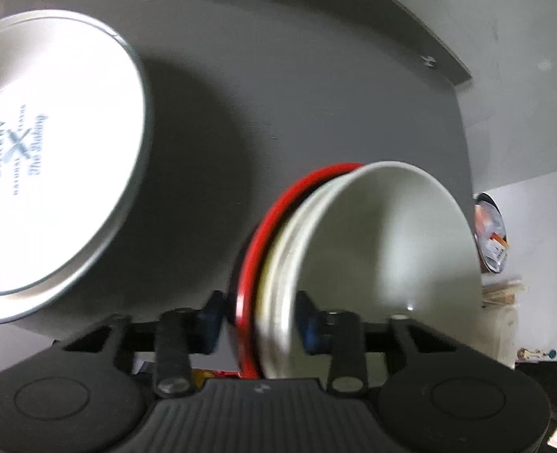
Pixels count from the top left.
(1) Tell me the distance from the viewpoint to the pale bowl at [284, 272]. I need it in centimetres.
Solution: It's about 11.8 centimetres away.
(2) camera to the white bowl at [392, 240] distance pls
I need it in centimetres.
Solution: It's 19.6 centimetres away.
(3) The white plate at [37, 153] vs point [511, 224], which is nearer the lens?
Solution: The white plate at [37, 153] is in front.
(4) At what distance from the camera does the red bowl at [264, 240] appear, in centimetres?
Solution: About 13.5 centimetres.
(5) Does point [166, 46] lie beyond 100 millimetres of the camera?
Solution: yep
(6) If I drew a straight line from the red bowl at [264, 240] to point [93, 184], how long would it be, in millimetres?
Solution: Just about 105 millimetres.
